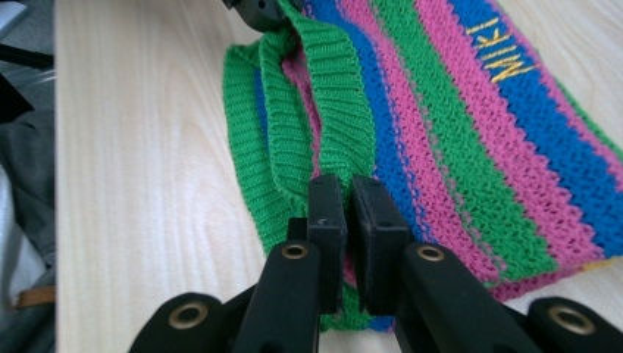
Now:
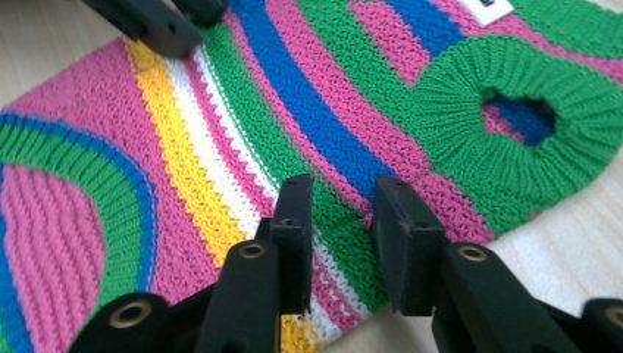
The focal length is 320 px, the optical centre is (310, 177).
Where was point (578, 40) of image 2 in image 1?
out of view
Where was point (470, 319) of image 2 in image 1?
on the gripper
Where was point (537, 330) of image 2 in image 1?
on the gripper
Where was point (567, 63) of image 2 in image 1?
out of view
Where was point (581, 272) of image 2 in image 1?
out of view
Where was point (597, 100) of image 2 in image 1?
out of view
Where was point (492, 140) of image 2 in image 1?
out of view
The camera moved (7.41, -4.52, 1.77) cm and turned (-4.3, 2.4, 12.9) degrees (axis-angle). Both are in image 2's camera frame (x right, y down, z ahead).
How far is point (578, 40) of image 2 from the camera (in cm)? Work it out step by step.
Same point in image 1: out of view, so can't triangulate
Depth ≈ 9.6 cm
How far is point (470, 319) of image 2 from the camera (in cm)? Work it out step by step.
Same point in image 1: it moves with the camera, so can't triangulate
Depth ≈ 5.5 cm
